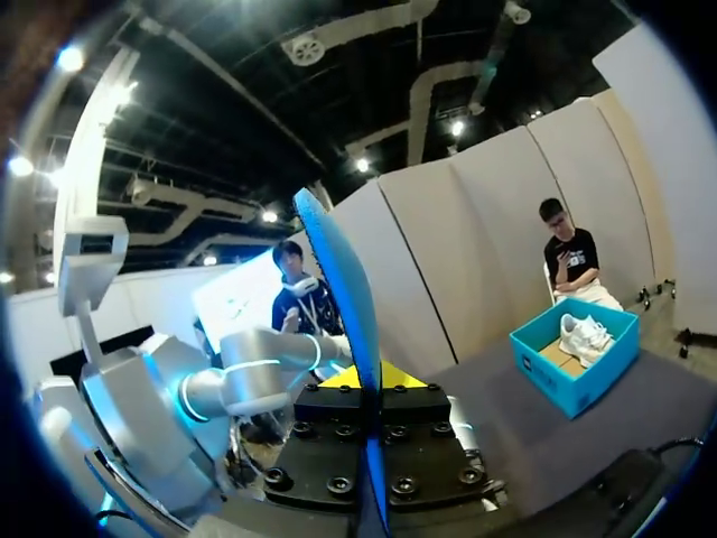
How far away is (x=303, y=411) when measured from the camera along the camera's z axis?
7.5 cm

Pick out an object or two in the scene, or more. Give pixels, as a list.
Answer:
- insole (342, 291)

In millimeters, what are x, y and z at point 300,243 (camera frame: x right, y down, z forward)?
(-685, -300, 2126)

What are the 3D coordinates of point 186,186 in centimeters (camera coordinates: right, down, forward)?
(-373.6, -177.8, 334.9)

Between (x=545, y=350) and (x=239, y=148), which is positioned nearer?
(x=545, y=350)

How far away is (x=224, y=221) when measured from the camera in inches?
186.43

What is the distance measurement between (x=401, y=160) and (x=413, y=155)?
0.366 metres

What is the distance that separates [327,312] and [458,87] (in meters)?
5.175

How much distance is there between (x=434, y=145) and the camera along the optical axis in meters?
5.135

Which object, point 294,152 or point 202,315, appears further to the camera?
point 294,152

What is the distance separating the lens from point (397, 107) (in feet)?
13.268

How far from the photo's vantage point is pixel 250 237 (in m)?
5.348

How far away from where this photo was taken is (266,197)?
505.9 cm

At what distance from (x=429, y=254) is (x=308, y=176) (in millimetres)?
4522

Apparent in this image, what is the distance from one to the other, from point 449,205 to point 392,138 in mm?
4235

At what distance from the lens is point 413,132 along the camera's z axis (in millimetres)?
4787

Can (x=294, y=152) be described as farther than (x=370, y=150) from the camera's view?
No

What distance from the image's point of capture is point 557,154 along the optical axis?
52.00 inches
